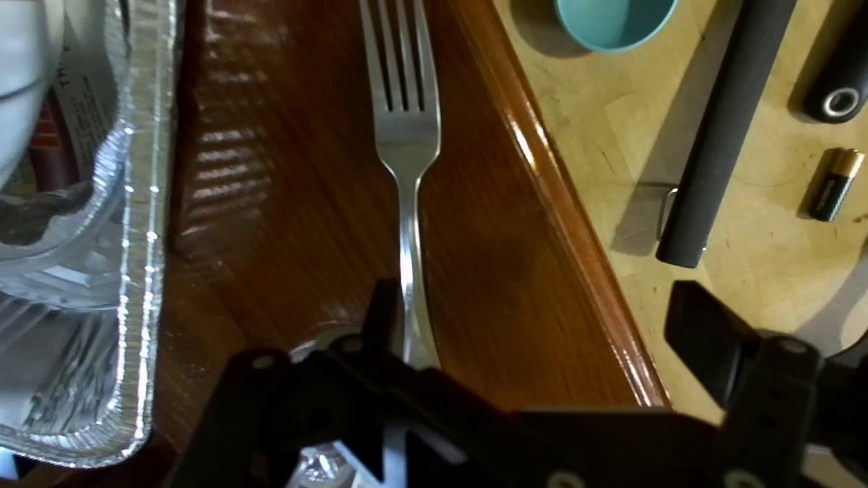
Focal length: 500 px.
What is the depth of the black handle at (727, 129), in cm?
30.0
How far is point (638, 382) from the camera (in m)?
0.241
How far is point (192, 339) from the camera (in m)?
0.260
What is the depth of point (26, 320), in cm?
24.3
